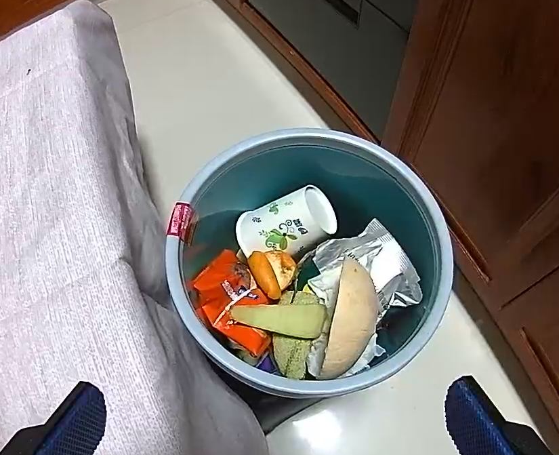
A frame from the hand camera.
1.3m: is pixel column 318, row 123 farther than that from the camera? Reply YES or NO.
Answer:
NO
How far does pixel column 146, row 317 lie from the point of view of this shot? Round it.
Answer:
0.26m
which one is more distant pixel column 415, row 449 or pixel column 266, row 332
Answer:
Pixel column 415, row 449
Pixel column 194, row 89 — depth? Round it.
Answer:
1.04m
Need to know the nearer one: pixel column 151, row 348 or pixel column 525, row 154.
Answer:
Pixel column 151, row 348
